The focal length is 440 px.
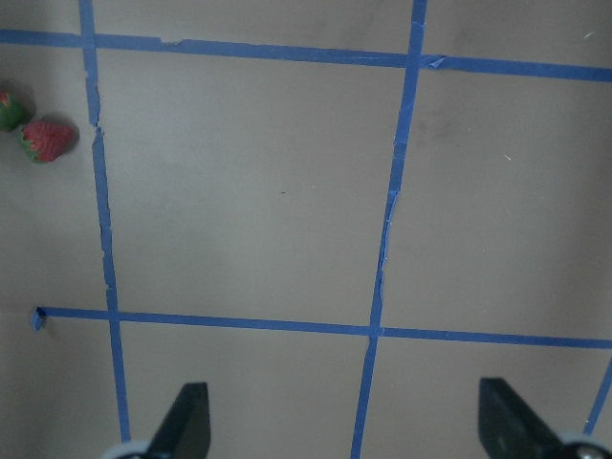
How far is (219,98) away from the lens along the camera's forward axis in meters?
0.345

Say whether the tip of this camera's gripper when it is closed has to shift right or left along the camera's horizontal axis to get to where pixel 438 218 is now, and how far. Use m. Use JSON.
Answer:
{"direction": "right", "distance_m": 0.099}

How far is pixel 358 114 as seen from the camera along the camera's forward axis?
349 mm

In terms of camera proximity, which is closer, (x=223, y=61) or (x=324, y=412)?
(x=223, y=61)

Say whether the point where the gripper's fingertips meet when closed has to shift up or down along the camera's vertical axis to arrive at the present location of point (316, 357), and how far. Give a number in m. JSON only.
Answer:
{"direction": "down", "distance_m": 0.064}

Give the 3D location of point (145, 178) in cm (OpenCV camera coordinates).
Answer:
(-13.4, -4.4, 36.8)

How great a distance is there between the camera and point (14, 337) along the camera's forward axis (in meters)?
0.423

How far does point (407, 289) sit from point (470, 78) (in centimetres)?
18.4

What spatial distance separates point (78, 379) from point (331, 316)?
0.853 ft

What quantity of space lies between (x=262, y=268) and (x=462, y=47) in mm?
240

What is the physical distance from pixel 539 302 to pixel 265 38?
0.330 metres

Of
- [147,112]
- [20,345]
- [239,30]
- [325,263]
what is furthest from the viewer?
[20,345]

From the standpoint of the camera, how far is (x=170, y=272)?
0.398m

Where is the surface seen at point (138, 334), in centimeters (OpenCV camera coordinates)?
(-16.1, 9.8, 42.1)

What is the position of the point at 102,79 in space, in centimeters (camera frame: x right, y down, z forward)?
(-15.7, -11.6, 34.1)

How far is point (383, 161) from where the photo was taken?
1.186 ft

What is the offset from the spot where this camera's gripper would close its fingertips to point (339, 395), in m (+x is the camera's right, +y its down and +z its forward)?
(0.020, 0.107, 0.284)

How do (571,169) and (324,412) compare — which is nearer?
(571,169)

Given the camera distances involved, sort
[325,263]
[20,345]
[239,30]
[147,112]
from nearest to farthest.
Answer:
1. [239,30]
2. [147,112]
3. [325,263]
4. [20,345]

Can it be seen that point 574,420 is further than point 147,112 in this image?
Yes

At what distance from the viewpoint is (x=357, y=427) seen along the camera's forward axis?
0.459 meters

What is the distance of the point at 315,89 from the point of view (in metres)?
0.342

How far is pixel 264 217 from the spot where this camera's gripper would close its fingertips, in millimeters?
235

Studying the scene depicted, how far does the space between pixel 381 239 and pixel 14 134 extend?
313mm

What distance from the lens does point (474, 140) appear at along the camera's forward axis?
0.355 metres

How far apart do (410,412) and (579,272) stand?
211mm

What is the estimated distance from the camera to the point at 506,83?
340mm
